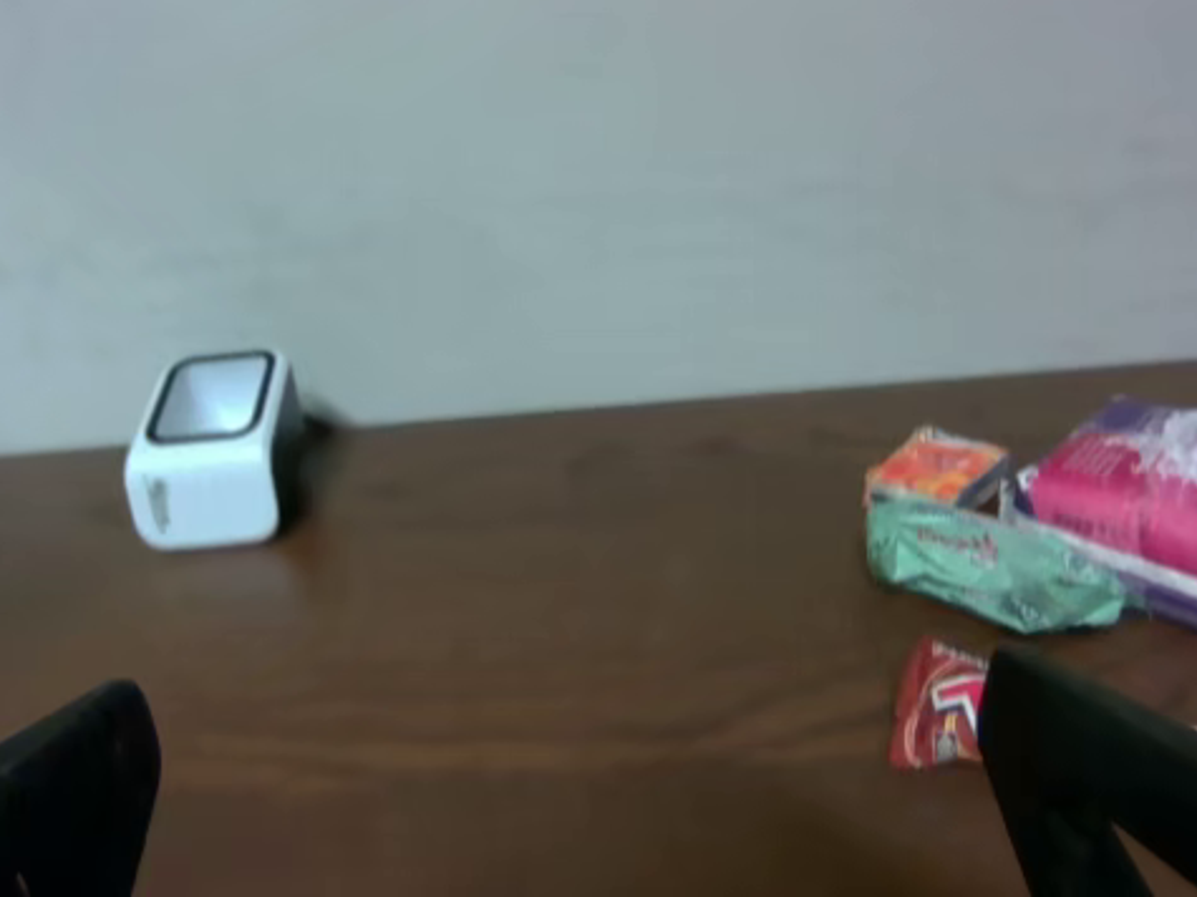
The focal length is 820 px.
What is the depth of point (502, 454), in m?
0.578
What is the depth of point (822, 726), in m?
0.334
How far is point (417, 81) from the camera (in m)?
0.529
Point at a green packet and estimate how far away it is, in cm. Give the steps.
Position in the image: (994, 568)
Opposite edges: (978, 612), (1007, 526)
Size in pixels = sqrt((1007 - 978)^2 + (612 - 526)^2) = 91 px
Real size: about 4.2 cm
Distance from the camera = focal length * real size / size in pixels = 820 * 4.2 / 91 = 37.8 cm
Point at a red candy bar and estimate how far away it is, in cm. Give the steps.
Position in the image: (943, 679)
Opposite edges: (933, 765), (944, 644)
Size in pixels = sqrt((944 - 933)^2 + (765 - 644)^2) = 121 px
Real size: about 4.5 cm
Distance from the camera = focal length * real size / size in pixels = 820 * 4.5 / 121 = 30.5 cm
